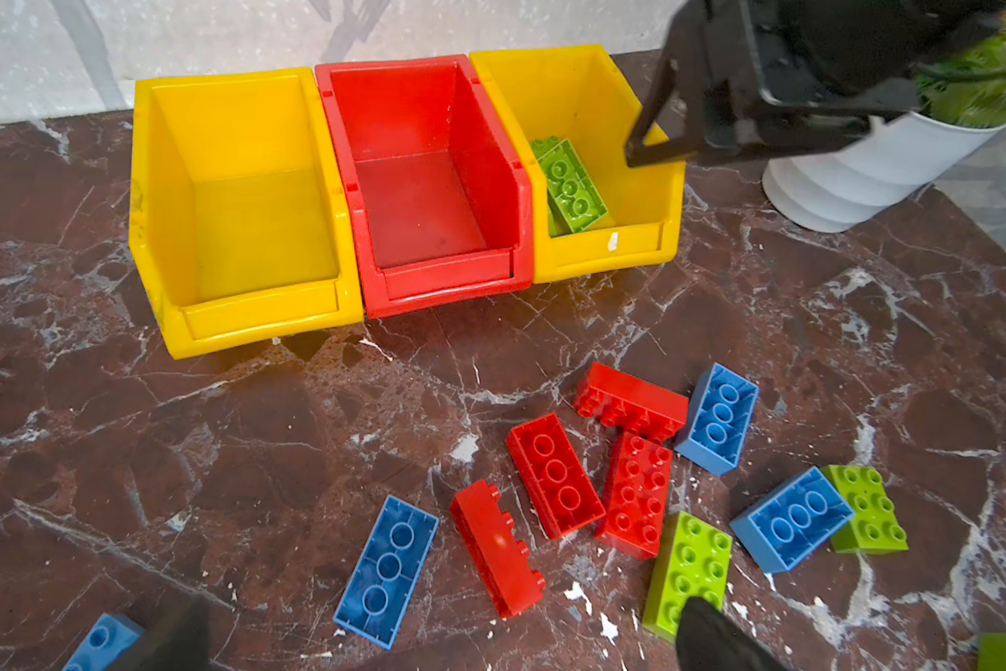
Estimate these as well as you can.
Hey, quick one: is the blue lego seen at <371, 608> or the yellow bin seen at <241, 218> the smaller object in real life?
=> the blue lego
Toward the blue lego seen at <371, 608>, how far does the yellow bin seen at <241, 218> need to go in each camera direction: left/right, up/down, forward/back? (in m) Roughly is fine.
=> right: 0.12 m / down: 0.22 m / back: 0.13 m
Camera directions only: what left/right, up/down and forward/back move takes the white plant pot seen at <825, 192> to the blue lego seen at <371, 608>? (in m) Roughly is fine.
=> left: 0.36 m / down: 0.25 m / back: 0.15 m
